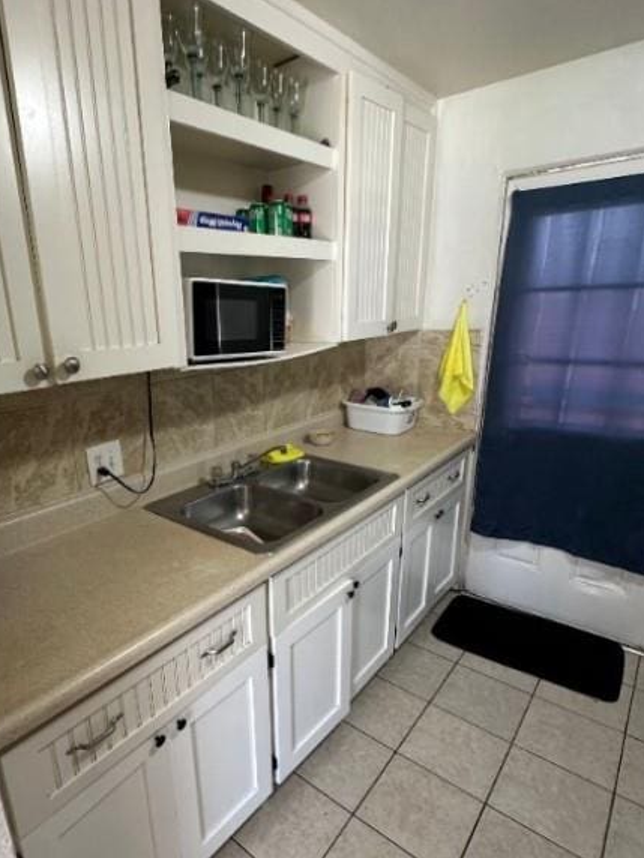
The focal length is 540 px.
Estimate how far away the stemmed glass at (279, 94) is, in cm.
160.4
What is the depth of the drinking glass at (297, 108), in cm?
166.2
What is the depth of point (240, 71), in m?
1.453
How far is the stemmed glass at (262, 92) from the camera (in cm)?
156.0
